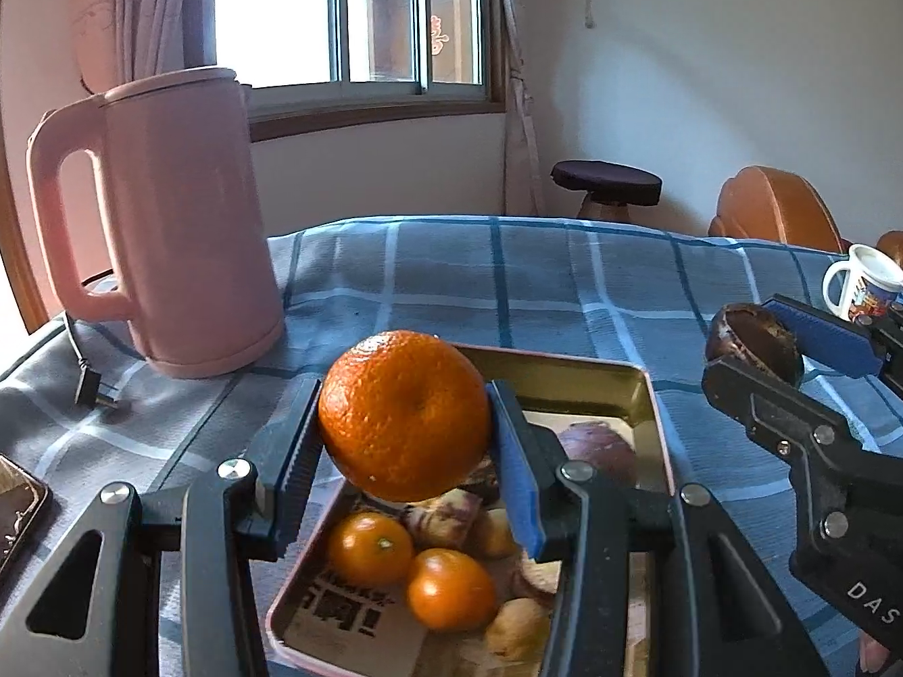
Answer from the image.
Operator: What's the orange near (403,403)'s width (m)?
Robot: 0.043 meters
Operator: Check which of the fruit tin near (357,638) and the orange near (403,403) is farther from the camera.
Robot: The fruit tin
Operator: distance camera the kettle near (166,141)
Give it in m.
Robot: 0.233 meters
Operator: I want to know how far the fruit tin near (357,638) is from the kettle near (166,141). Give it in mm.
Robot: 299 millimeters
